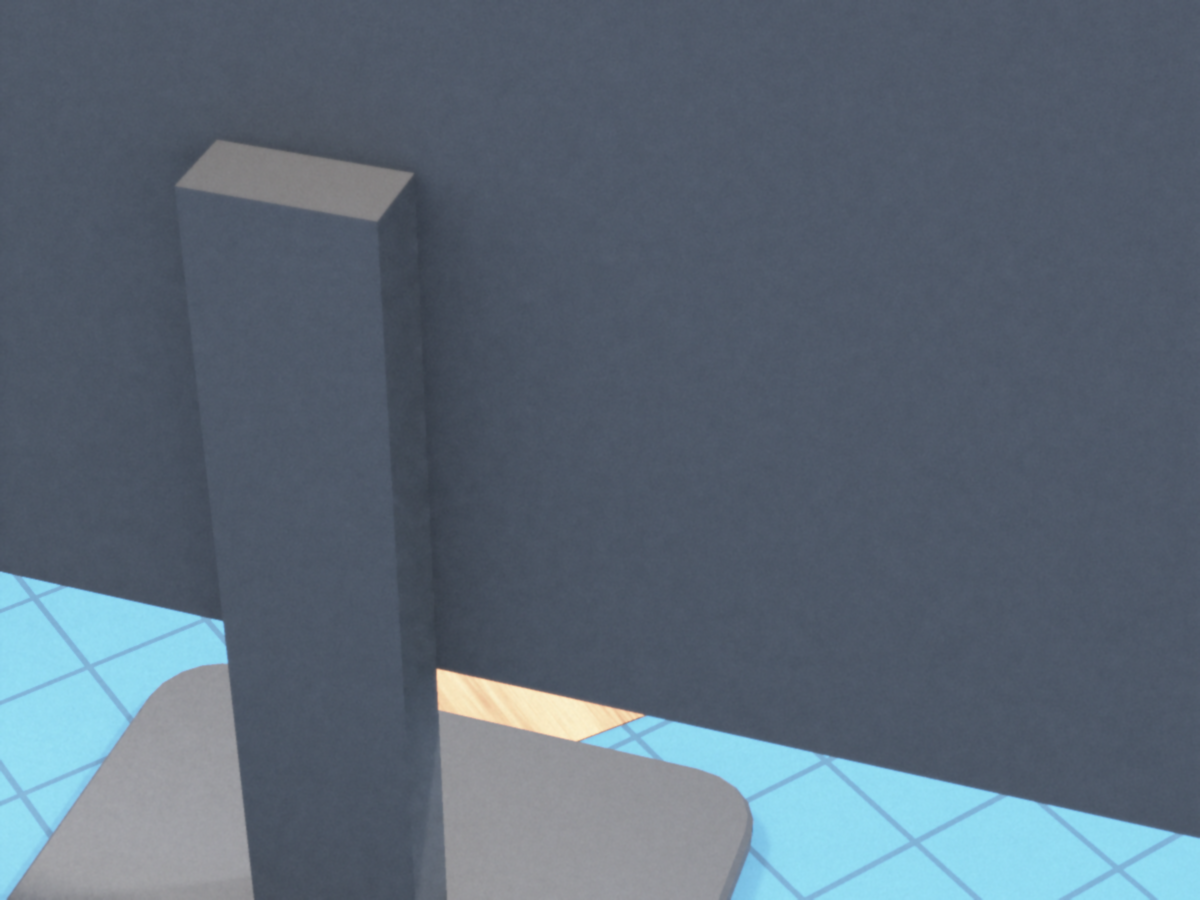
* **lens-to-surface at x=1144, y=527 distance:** 0.626 metres
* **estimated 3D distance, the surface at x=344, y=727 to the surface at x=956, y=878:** 0.224 metres
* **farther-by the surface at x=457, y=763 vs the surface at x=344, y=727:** 0.126 metres
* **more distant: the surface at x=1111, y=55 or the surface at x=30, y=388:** The surface at x=30, y=388
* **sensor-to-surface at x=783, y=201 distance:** 0.605 metres
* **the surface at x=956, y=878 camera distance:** 0.819 metres
